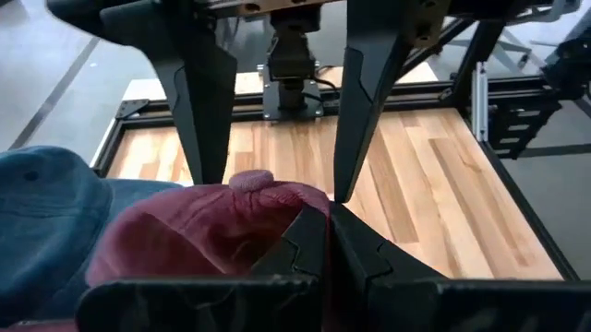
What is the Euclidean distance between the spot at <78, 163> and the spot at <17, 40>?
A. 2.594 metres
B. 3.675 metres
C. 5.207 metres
B.
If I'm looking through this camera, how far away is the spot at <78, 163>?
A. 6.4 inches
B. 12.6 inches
B.
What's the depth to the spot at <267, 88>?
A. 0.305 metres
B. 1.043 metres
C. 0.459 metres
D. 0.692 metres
D.
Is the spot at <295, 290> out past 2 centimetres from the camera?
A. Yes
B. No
A.
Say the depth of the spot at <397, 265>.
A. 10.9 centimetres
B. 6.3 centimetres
B.
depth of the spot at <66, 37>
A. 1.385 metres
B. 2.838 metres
B.
